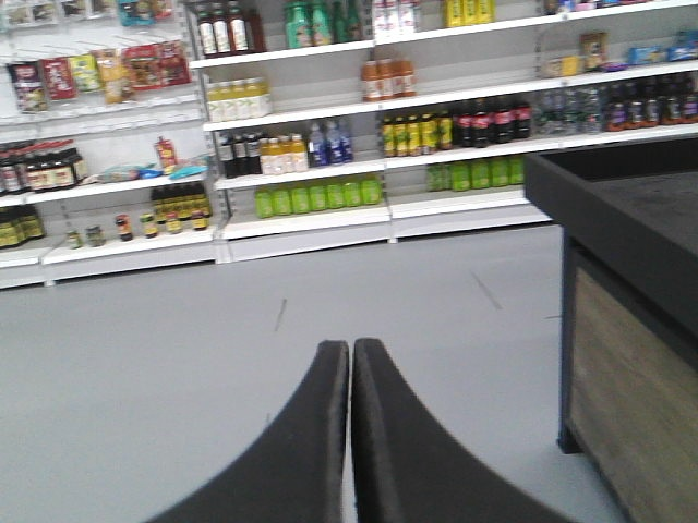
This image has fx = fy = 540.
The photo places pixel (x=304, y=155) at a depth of 2.73 metres.
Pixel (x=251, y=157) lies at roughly 2.82 metres from the camera.
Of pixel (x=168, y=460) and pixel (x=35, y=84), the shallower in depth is pixel (x=168, y=460).
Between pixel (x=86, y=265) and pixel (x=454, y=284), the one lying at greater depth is pixel (x=86, y=265).
